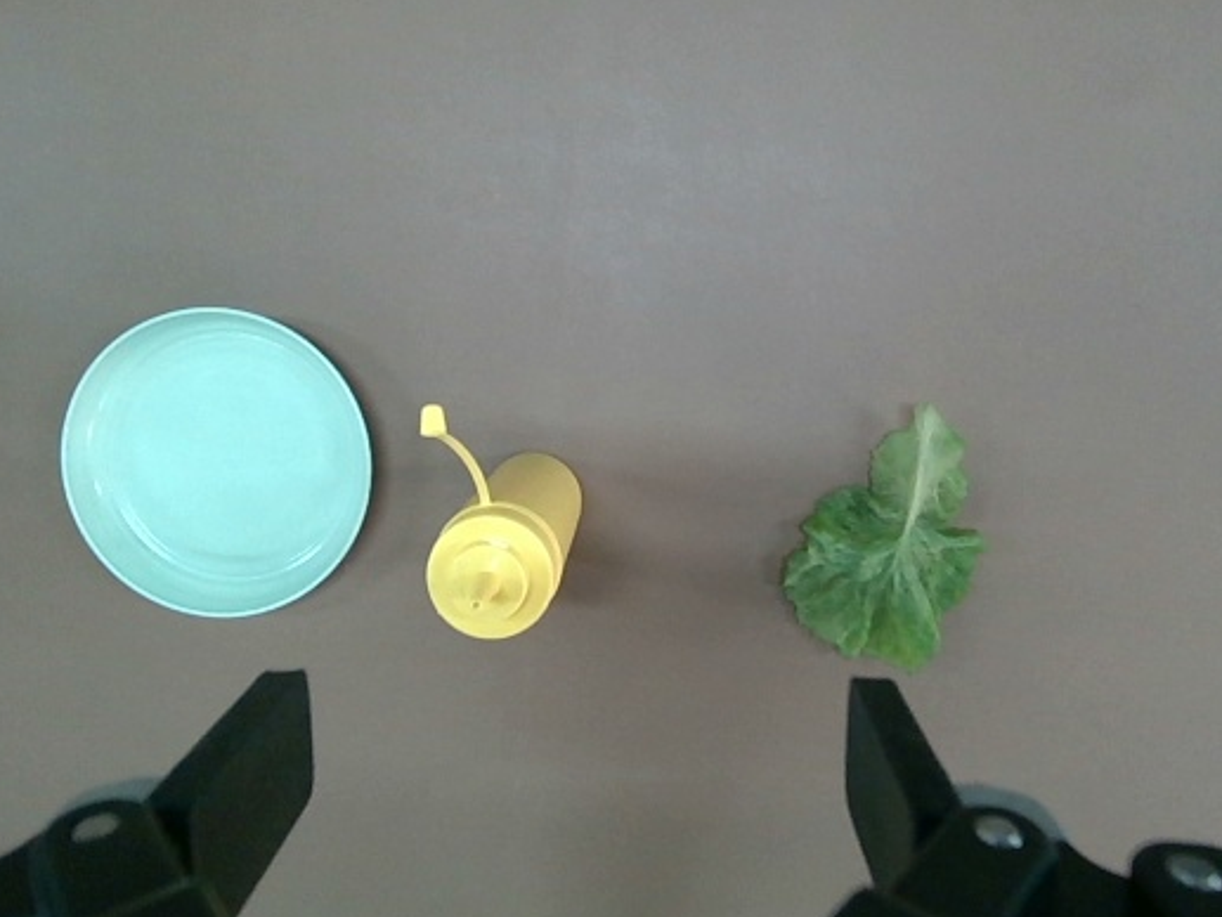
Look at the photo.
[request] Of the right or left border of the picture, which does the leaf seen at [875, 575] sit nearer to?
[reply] right
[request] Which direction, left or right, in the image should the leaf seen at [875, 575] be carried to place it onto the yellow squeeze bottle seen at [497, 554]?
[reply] left
